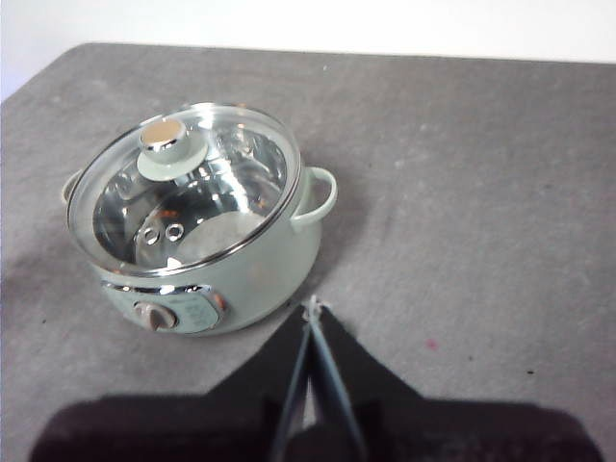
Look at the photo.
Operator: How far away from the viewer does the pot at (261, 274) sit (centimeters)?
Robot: approx. 40.7 cm
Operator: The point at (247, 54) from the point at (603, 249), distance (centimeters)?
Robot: approx. 69.1 cm
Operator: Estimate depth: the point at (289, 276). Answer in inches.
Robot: approx. 17.4 in
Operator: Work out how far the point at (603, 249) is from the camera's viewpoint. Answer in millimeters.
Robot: approx. 465 mm
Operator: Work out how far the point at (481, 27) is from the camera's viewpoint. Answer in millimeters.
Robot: approx. 684 mm
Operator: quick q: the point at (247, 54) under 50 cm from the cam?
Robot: no
